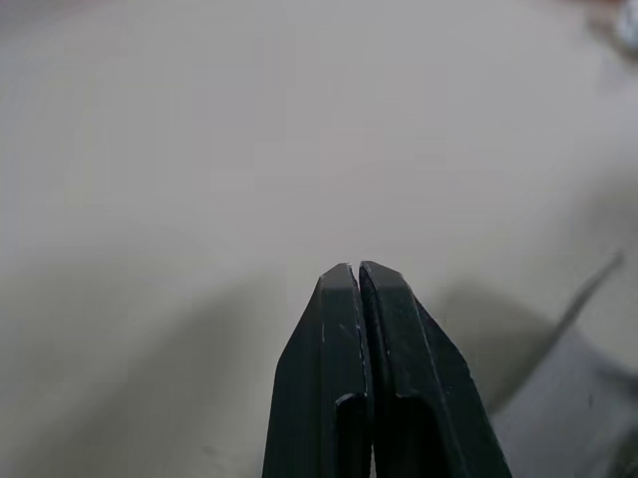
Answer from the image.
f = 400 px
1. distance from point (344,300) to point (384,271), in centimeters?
It's about 1.3cm.
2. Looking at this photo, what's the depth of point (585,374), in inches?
Roughly 5.8in.
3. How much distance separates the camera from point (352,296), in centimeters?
7.6cm.
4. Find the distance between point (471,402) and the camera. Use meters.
0.058m, roughly.
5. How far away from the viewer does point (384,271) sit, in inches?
It's roughly 3.3in from the lens.
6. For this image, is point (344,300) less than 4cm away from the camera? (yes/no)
no
